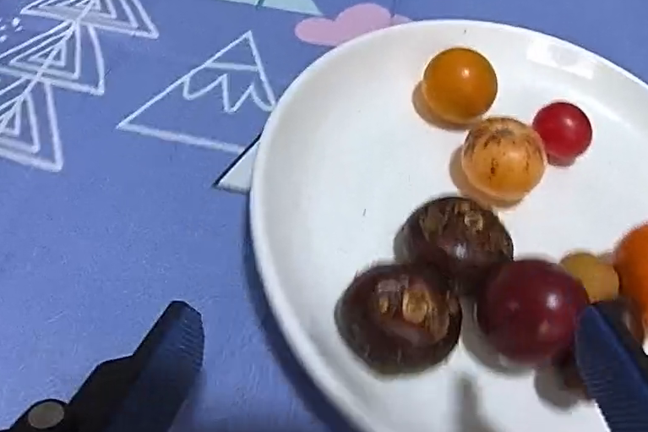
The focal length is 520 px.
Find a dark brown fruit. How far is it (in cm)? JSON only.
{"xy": [398, 317], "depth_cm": 16.0}
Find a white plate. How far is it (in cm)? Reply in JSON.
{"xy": [346, 157], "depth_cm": 22.9}
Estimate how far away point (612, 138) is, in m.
0.281
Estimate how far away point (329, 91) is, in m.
0.232
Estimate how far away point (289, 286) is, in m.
0.160
